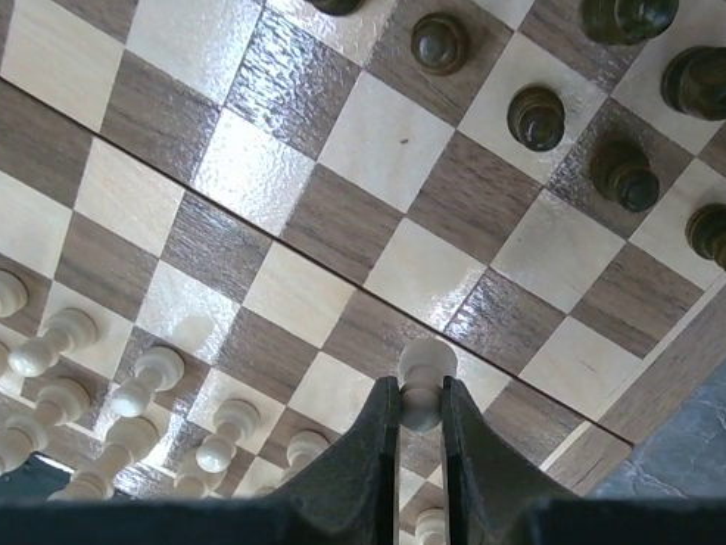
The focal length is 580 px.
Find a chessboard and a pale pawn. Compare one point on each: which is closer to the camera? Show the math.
Chessboard: pixel (223, 170), depth ≈ 17.4 cm
Pale pawn: pixel (64, 399), depth ≈ 21.3 cm
Depths: 17.4 < 21.3
Answer: chessboard
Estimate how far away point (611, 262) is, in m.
0.18
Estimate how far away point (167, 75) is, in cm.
16.3
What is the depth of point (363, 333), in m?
0.20
